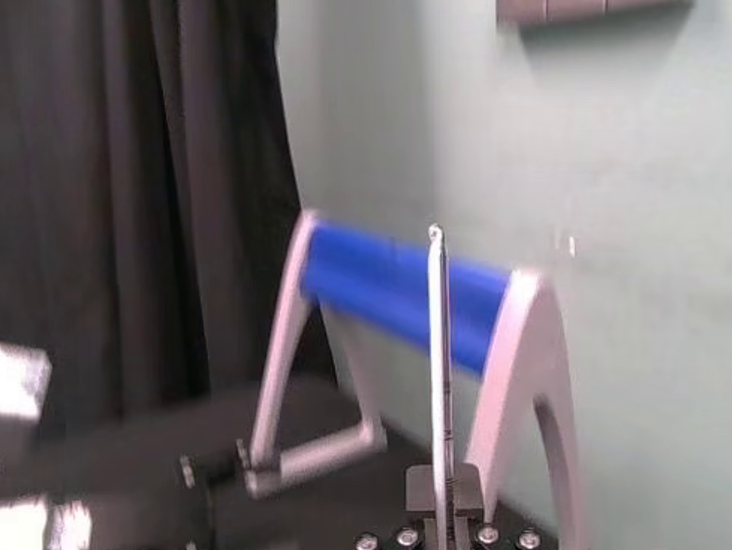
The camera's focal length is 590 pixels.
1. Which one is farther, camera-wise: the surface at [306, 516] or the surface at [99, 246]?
The surface at [99, 246].
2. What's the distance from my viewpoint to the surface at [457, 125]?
93.4 cm.
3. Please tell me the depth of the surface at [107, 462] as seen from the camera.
67.0 cm.
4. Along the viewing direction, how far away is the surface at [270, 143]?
106.1 cm.
